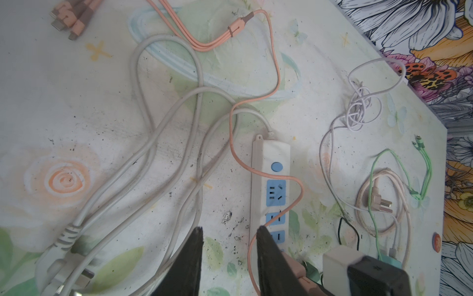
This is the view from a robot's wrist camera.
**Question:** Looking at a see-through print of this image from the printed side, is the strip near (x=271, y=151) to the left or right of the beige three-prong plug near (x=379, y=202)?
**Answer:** left

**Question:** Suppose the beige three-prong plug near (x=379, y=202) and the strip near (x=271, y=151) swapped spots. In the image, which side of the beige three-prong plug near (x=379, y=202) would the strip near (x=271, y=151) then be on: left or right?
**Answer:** right

